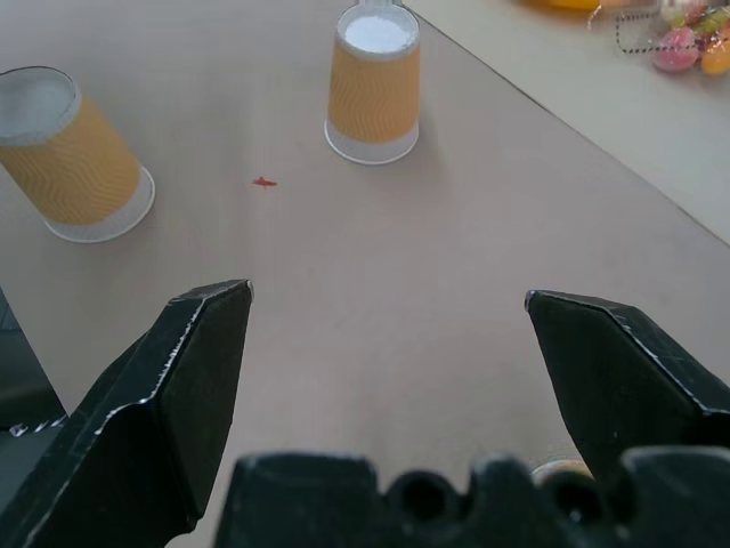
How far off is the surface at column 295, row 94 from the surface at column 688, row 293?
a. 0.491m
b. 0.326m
b.
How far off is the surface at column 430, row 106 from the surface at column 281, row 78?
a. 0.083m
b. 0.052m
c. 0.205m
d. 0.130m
d.
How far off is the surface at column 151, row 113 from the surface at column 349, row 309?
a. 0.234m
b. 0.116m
a.
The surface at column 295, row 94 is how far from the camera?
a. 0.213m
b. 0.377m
b.
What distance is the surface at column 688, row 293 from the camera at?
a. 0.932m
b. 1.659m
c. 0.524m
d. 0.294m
d.
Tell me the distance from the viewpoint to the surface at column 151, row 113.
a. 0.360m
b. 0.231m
a.
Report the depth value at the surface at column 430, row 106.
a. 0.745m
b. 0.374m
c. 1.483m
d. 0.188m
b.
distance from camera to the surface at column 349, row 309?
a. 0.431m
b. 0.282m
b.
